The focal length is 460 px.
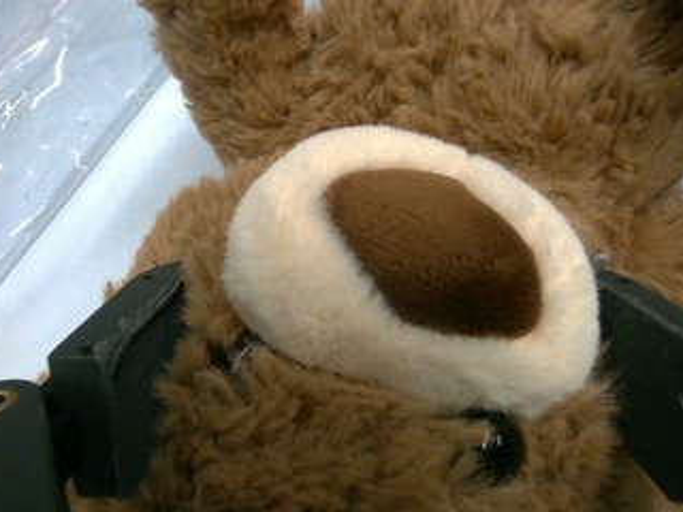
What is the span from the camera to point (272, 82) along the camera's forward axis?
4.74 inches

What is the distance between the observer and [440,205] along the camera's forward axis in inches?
2.95

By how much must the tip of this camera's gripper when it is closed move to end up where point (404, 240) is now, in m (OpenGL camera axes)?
(0.002, 0.010, 0.042)

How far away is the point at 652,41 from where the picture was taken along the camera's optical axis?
4.49 inches

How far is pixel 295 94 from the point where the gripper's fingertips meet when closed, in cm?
5.4

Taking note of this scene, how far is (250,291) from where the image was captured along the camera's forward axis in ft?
0.241

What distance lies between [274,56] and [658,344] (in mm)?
105

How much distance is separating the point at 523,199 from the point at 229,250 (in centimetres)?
5.1

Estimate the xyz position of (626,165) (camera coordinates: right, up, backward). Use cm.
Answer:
(6.9, 2.2, -11.3)

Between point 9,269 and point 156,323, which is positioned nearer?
point 156,323

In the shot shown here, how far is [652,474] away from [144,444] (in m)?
0.078

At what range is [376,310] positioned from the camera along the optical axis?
7.0 cm

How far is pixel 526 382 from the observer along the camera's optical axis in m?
0.069

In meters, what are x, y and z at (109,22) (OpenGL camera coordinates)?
(-0.144, 0.146, -0.285)

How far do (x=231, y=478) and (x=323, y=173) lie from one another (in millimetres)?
50

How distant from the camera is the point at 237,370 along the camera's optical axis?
0.246 ft

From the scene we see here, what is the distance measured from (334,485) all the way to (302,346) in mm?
21

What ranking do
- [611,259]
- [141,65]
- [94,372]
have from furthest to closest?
[141,65] → [611,259] → [94,372]

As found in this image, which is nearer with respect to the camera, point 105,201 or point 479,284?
point 479,284

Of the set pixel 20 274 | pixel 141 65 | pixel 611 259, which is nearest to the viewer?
pixel 611 259

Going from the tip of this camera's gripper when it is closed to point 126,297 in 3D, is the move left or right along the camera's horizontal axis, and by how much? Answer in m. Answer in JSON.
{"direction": "left", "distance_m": 0.044}

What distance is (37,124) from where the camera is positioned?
0.814ft

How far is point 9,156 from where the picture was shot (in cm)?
23.9

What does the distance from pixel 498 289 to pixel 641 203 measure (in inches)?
2.79

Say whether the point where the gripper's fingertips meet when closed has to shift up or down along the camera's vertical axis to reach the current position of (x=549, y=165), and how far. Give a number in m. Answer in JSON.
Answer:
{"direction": "up", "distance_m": 0.029}

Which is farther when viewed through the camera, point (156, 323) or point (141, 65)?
point (141, 65)

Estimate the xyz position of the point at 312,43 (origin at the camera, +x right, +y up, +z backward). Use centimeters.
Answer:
(-0.8, 5.6, -12.2)
